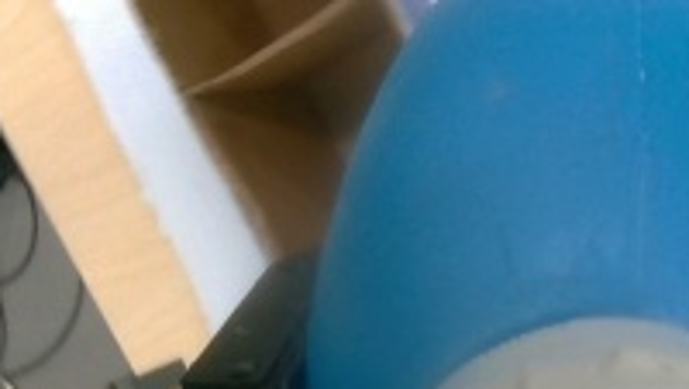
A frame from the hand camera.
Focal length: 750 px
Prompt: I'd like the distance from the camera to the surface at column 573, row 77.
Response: 7.4cm.

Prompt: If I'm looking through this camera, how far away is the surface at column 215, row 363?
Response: 7.8cm.

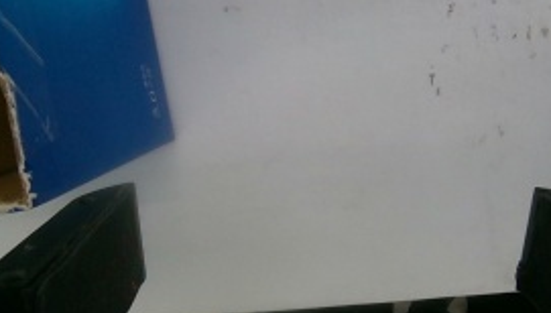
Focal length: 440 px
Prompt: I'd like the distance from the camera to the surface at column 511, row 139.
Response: 29.8cm.

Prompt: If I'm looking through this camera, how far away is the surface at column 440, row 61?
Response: 29.2cm.

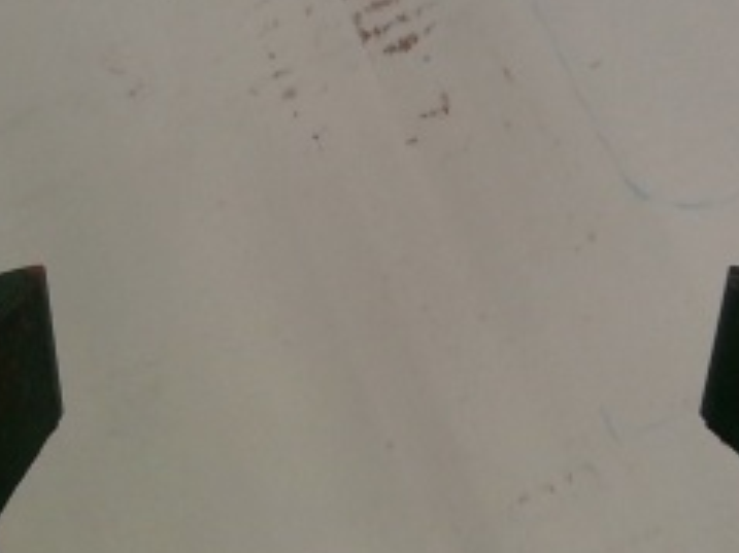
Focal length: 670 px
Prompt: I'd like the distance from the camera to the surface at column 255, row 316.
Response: 28.0cm.

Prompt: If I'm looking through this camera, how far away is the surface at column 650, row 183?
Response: 29.6cm.

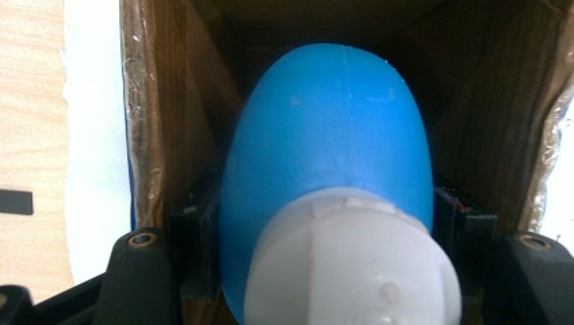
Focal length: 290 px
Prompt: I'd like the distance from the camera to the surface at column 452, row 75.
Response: 10.7cm.

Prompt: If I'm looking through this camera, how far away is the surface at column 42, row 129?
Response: 24.3cm.

